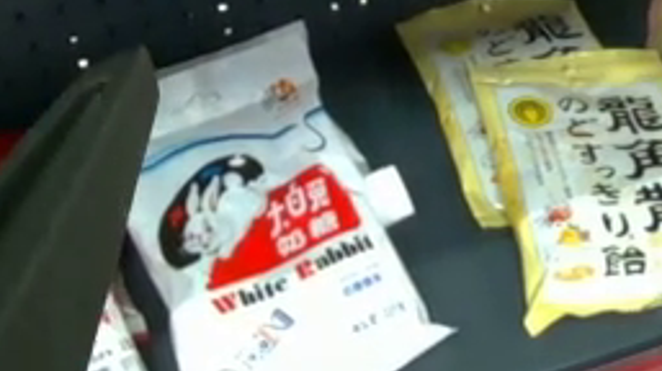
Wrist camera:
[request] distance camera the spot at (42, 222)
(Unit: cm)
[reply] 9.6 centimeters.
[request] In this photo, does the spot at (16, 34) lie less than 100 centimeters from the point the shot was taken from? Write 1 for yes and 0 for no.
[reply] 1
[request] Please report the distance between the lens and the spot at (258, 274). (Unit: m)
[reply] The spot at (258, 274) sits about 0.453 meters away.
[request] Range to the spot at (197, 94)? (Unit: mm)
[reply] 512 millimeters or so.
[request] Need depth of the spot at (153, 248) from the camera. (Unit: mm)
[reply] I'd estimate 464 millimeters.
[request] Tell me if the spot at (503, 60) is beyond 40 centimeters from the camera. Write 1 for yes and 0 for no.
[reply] 1
